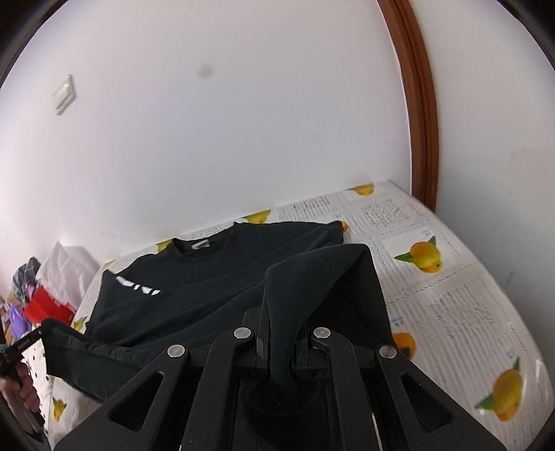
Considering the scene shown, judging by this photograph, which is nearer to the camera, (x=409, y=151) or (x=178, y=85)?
(x=178, y=85)

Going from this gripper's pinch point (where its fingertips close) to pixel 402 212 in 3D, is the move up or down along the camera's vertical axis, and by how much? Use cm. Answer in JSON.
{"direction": "up", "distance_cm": 8.3}

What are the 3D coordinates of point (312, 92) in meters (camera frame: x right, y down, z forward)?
(0.062, -0.295, 0.366)

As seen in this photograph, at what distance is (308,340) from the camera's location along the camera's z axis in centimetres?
8.1

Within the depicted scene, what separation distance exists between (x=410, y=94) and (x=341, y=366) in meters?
0.538

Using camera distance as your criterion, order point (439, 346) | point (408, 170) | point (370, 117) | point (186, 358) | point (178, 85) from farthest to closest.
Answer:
point (408, 170)
point (370, 117)
point (178, 85)
point (439, 346)
point (186, 358)

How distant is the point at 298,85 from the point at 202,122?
0.211 m

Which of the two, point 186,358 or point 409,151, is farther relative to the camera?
point 409,151

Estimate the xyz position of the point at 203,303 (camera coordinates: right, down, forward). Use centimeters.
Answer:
(-11.5, 9.8, 29.0)

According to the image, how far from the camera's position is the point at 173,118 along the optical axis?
0.364 metres

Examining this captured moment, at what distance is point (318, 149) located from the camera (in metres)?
0.436

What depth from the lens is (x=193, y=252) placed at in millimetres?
422

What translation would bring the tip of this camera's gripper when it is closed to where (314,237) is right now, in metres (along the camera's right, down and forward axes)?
(0.051, -0.035, 0.217)

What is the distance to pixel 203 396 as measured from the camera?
0.150 feet

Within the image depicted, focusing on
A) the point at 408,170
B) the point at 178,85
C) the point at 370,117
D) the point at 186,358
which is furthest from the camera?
the point at 408,170

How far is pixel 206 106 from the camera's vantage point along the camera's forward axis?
36.4 cm

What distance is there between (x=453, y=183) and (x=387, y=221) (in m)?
0.228

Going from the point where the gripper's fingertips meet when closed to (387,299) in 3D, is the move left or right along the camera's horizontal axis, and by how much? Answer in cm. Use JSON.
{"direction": "right", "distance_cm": 13.3}

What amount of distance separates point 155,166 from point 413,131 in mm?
615

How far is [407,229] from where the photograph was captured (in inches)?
12.86

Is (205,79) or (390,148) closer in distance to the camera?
(205,79)

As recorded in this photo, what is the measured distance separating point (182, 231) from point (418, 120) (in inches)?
25.45

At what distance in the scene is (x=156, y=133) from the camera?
0.375 metres

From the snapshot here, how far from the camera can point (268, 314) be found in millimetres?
93

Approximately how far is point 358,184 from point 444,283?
326 millimetres

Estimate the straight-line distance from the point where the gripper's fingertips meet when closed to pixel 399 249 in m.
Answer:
0.249

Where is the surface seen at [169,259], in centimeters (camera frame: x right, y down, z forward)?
(-24.9, 5.1, 42.6)
